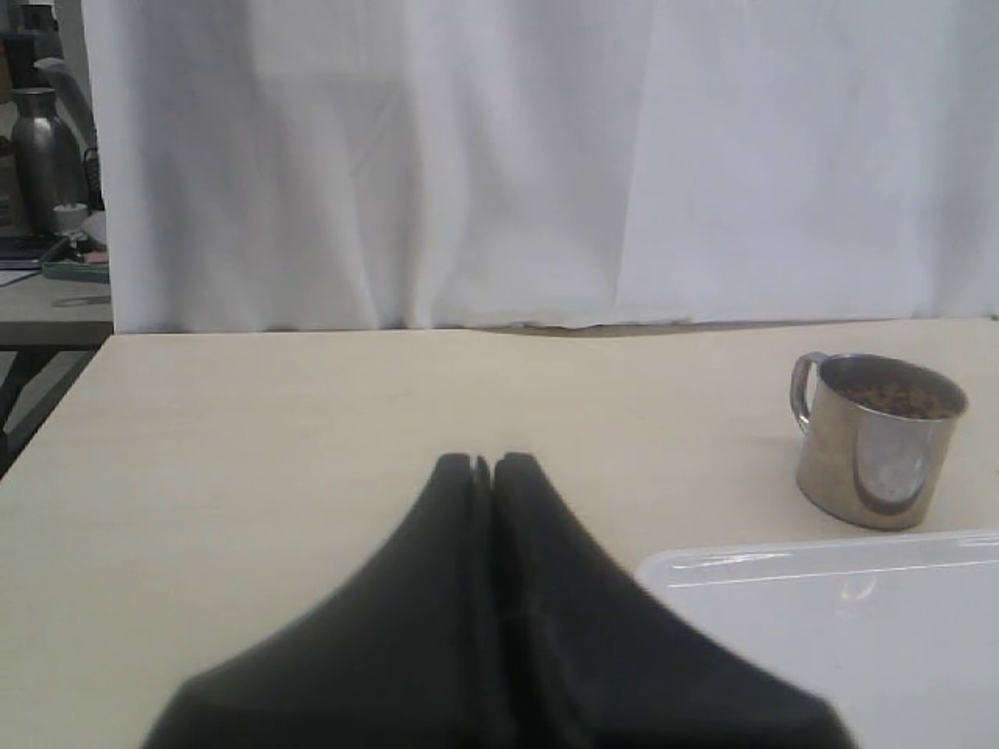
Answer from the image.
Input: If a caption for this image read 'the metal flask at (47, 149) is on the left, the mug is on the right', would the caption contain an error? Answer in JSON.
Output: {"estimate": "no"}
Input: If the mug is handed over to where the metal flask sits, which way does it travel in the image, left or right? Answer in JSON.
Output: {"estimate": "left"}
